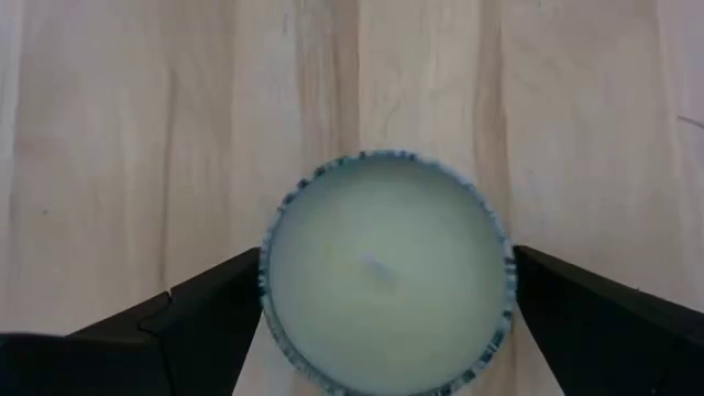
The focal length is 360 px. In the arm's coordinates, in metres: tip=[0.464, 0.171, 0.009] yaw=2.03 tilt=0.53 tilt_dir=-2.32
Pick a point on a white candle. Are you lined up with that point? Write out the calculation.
White candle: at (389, 271)
Going straight down, the gripper lands at: (388, 261)
Gap right in the image ≈ 0.001 m
Gap up in the image ≈ -0.002 m
Image right, in the arm's axes = (cos(yaw), sin(yaw)) = (cos(2.03), sin(2.03)) = (-0.443, 0.896)
Image up, in the arm's axes = (-sin(yaw), cos(yaw)) = (-0.896, -0.443)
Move = gap right × image right + gap up × image up = 0.001 × (-0.443, 0.896) + (-0.002) × (-0.896, -0.443) = (0.001, 0.002) m
Target = tip + move = (0.464, 0.171) + (0.001, 0.002) = (0.465, 0.173) m
Distance to move = √(0.001² + 0.002²) = 0.002 m
Lined up (within 0.02 m)? 0.002 < 0.02, so yes
